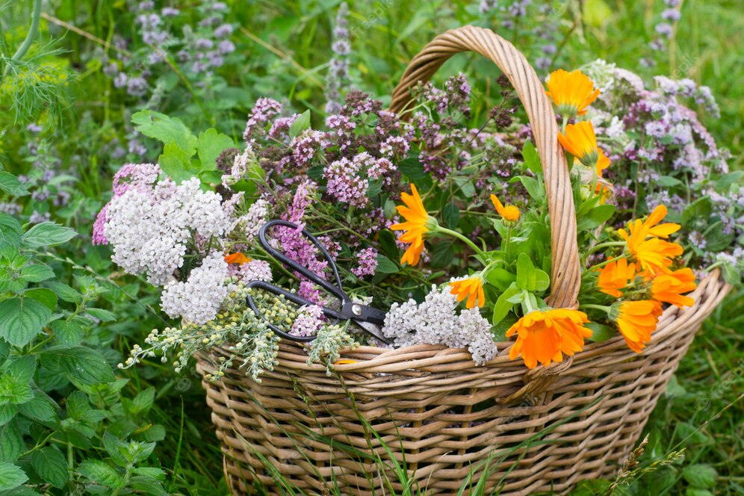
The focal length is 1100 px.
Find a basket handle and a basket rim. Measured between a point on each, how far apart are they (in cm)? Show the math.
Basket handle: pixel (540, 133), depth ≈ 78.9 cm
Basket rim: pixel (463, 358), depth ≈ 78.6 cm
Difference in the image plane ≈ 17.0 cm
Depth difference = 78.9 - 78.6 = 0.3 cm
Total distance = √(difference in the image plane² + depth difference²) = √(17.0² + 0.3²) = 17.0 cm
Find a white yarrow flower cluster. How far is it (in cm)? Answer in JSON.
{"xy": [160, 227], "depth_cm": 79.1}
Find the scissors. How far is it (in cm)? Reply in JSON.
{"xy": [337, 290], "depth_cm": 81.5}
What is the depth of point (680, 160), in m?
0.99
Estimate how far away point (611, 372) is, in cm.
86.5
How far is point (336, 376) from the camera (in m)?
0.77
